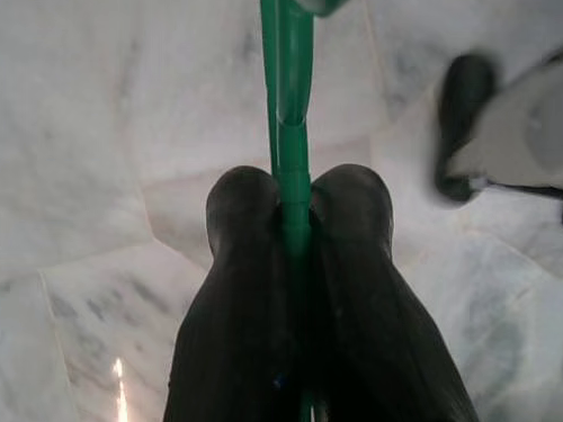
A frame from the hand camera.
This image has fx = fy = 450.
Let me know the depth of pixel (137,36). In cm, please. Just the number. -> 57.1
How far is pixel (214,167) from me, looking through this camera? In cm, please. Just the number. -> 62.3
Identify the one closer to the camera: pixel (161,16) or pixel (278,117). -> pixel (278,117)
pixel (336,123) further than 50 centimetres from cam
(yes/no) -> Yes.
